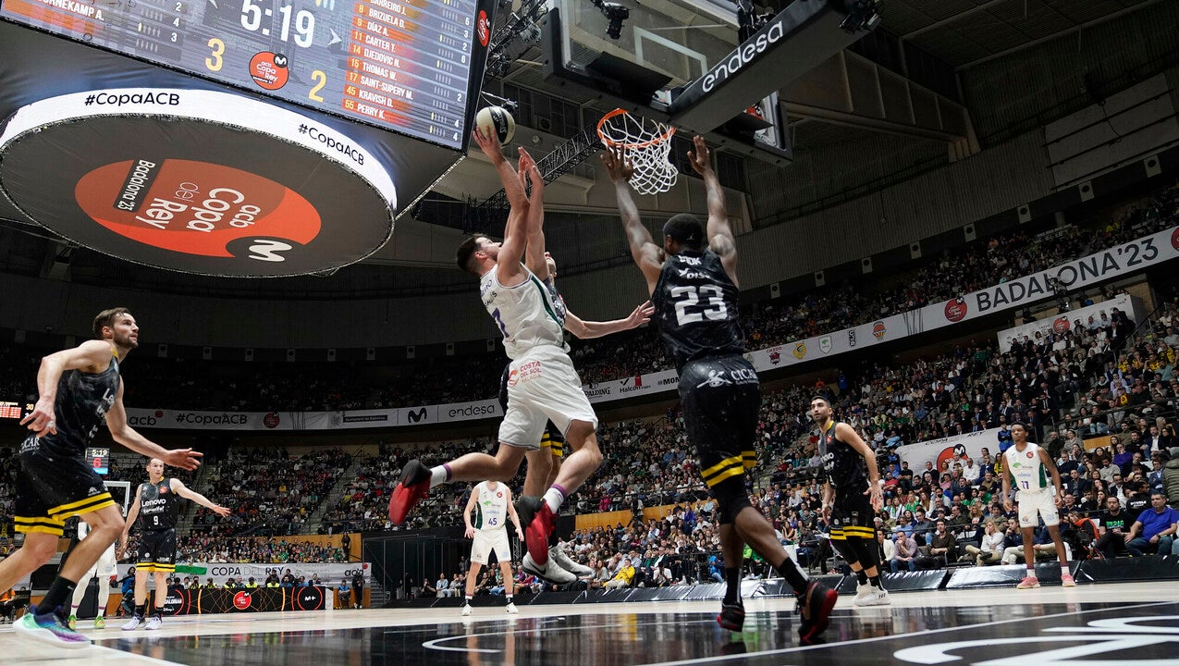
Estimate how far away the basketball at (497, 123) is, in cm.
559.4
